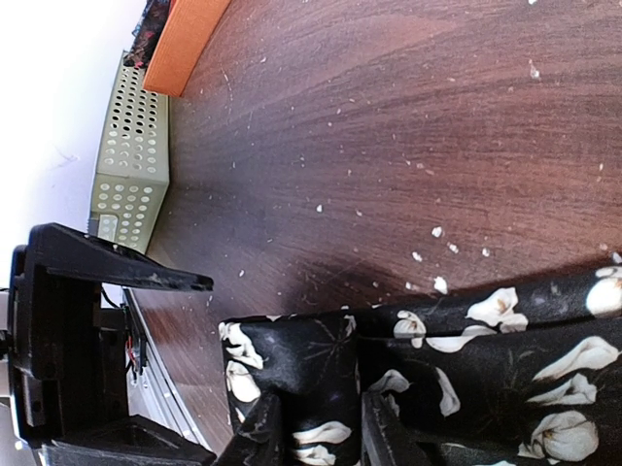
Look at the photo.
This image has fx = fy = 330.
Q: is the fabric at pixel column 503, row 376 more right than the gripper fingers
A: yes
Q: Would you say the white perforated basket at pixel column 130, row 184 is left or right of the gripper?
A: The answer is left.
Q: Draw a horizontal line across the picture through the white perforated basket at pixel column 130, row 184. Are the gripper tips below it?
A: Yes.
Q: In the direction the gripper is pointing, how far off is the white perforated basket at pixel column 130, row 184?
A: 22.7 cm along the approach axis.
